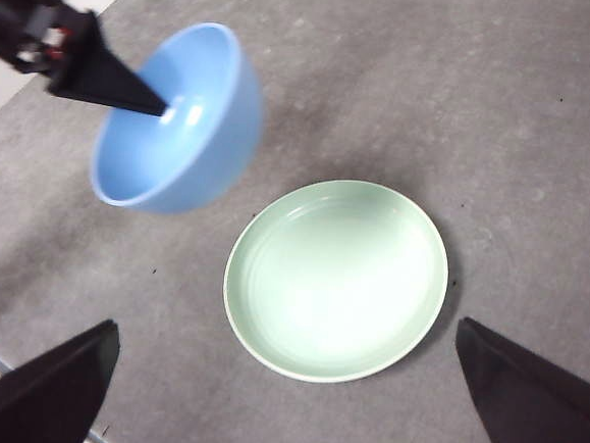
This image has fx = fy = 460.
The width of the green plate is 19.6cm.
